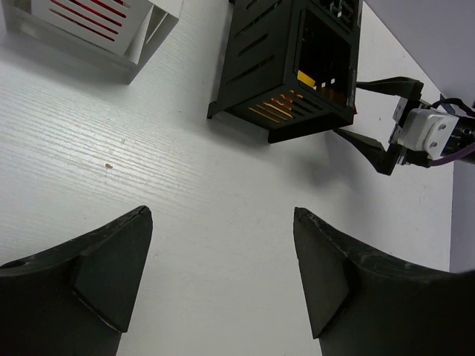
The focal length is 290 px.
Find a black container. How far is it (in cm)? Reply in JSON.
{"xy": [289, 77], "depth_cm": 25.6}
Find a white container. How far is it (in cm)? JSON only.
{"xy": [114, 35], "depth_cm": 24.4}
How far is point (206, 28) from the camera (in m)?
0.365
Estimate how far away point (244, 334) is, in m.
0.367
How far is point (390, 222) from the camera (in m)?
0.586
